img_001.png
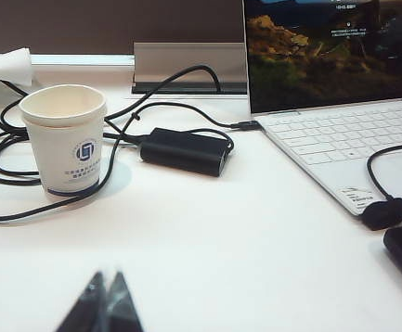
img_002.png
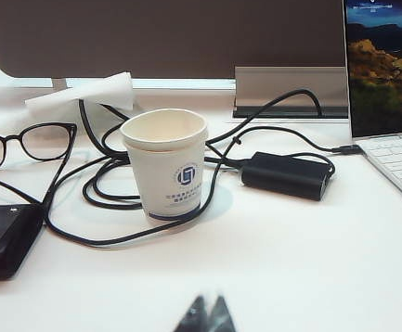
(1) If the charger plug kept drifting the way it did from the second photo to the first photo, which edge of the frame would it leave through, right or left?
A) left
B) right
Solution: A
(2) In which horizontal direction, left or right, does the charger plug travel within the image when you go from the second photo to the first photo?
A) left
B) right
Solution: A
